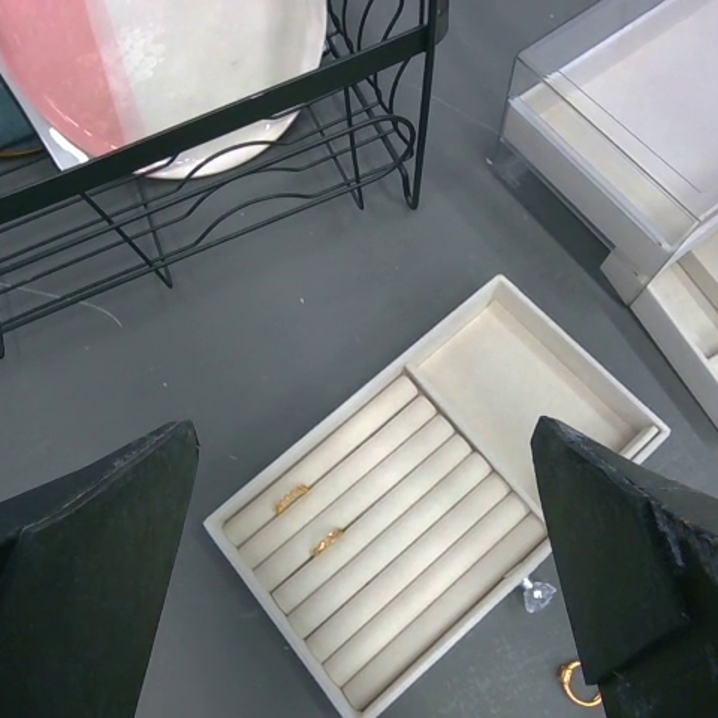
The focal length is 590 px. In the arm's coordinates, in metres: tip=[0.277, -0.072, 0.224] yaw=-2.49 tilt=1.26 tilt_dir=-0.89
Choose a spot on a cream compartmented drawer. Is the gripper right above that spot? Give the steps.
Cream compartmented drawer: at (377, 539)
Going straight down, the gripper lands at: (398, 525)
Offset right in the picture: about -0.011 m
Offset up in the picture: about -0.008 m
Picture right, in the arm's axes = (cos(yaw), sin(yaw)) = (cos(-2.49), sin(-2.49)) = (-0.795, -0.606)
Picture up, in the arm's axes = (-sin(yaw), cos(yaw)) = (0.606, -0.795)
Move = offset right * picture right + offset up * picture up = -0.011 * (-0.795, -0.606) + (-0.008) * (0.606, -0.795) = (0.004, 0.013) m
New position = tip + move = (0.277, -0.072) + (0.004, 0.013) = (0.281, -0.059) m
Distance to move = sqrt(0.004^2 + 0.013^2) = 0.014 m
Lined up (within 0.02 m)? 0.014 < 0.02, so yes
